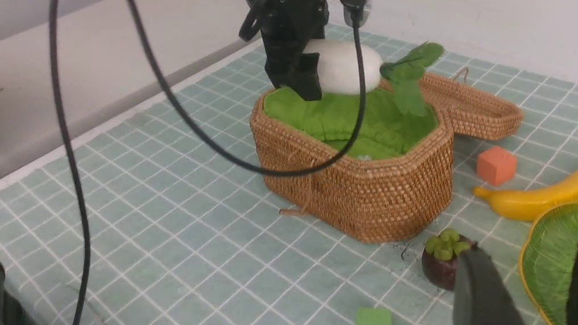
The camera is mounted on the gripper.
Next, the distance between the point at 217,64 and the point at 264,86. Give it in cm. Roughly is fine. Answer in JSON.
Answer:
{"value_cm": 17}
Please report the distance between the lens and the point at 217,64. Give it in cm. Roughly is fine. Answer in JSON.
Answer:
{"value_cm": 112}
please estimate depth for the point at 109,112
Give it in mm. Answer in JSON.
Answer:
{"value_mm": 1074}
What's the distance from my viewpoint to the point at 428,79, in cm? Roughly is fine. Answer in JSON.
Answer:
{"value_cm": 85}
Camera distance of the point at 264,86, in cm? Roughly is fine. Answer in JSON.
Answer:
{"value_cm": 100}
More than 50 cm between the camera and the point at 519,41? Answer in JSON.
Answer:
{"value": true}
